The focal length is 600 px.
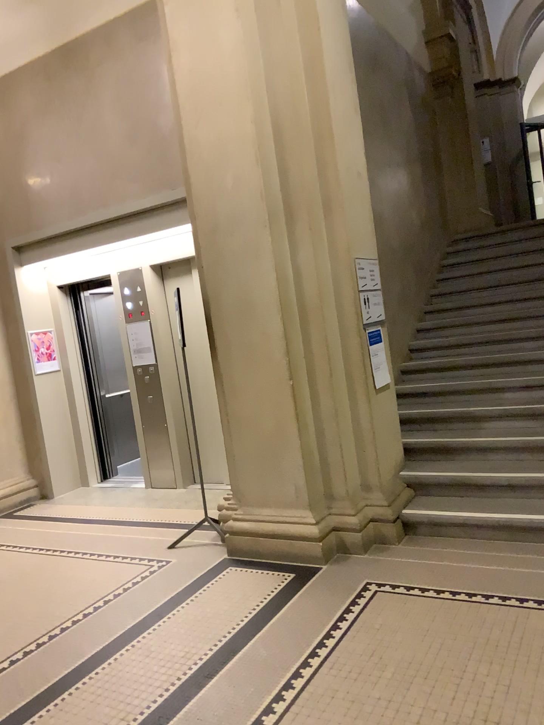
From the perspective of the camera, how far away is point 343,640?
2744 millimetres

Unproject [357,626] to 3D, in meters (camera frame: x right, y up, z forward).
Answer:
(0.41, -1.28, 2.85)

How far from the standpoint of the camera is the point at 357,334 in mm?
3848

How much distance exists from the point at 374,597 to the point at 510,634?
71 cm

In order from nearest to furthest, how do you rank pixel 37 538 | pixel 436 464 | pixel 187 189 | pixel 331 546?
pixel 331 546
pixel 187 189
pixel 436 464
pixel 37 538

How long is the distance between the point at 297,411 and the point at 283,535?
784 mm

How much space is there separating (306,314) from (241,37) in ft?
5.57

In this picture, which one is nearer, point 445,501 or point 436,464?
point 445,501

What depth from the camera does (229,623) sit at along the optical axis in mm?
3061

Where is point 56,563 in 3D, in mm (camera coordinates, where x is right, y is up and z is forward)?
(-1517, -1482, 4270)

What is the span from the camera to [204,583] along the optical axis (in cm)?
357

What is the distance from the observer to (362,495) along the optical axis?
12.8 ft

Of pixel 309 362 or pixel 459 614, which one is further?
pixel 309 362

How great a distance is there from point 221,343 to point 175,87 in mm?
1650

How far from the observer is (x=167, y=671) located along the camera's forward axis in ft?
8.87

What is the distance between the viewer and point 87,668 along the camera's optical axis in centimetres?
281

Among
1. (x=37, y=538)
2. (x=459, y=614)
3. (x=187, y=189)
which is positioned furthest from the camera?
(x=37, y=538)

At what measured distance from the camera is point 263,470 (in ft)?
12.7

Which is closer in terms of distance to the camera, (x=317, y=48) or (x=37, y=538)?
(x=317, y=48)

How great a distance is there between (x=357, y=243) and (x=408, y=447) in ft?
5.46

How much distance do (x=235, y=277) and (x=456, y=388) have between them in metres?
2.12

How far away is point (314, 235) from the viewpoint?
3801 mm

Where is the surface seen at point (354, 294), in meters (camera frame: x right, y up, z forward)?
(0.53, 0.38, 3.85)
